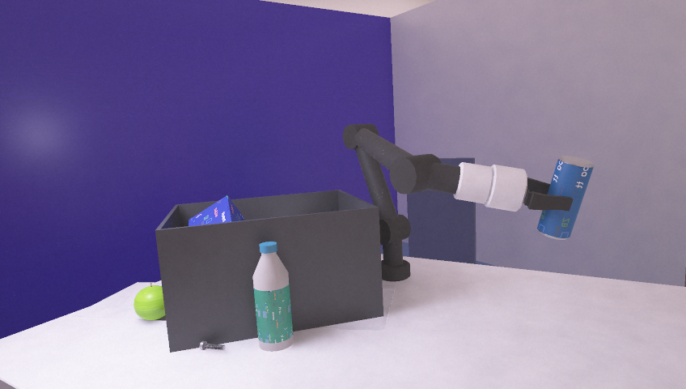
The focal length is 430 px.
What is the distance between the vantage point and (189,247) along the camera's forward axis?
745 millimetres

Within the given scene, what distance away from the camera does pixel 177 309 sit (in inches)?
29.63

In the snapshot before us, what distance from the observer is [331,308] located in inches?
32.53

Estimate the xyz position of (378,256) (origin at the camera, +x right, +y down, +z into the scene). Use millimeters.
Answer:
(68, 120, 838)

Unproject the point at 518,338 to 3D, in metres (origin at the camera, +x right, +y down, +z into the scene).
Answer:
(0.303, 0.247, 0.740)

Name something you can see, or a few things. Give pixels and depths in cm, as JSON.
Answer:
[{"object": "can", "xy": [566, 185], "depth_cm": 69.2}, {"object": "bottle", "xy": [273, 301], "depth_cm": 73.1}]

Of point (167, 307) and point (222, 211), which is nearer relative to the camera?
point (167, 307)

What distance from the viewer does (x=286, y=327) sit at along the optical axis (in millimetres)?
749

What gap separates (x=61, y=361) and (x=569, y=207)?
0.898 metres

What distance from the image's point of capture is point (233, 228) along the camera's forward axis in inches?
29.93

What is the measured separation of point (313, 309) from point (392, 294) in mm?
225

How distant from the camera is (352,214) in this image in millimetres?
814

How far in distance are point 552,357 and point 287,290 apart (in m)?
0.440

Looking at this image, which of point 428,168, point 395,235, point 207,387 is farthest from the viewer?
point 395,235

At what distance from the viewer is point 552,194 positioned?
2.339 ft

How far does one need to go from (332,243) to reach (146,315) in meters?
0.415

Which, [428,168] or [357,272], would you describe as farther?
[357,272]

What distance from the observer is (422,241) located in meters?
2.664
